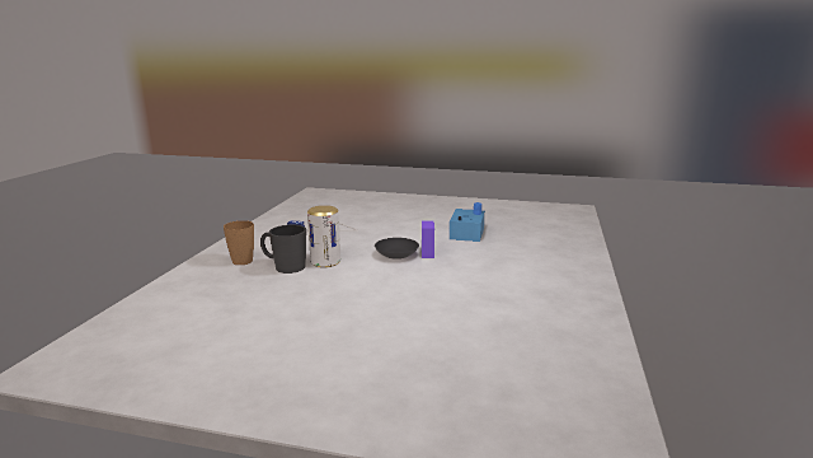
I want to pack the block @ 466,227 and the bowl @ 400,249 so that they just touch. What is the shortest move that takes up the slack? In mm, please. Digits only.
110

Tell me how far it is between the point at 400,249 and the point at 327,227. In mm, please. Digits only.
200

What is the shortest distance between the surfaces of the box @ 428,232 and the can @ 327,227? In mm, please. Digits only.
179

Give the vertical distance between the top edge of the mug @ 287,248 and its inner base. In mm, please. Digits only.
78

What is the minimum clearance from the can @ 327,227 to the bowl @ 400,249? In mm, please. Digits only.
77

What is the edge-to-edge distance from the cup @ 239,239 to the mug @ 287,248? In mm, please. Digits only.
19

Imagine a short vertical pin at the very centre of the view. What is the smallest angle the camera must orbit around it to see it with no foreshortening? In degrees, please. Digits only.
19

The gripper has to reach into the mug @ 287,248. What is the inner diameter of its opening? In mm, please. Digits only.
69

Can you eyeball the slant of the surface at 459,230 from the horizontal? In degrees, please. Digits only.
90

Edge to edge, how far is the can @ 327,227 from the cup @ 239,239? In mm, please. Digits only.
120

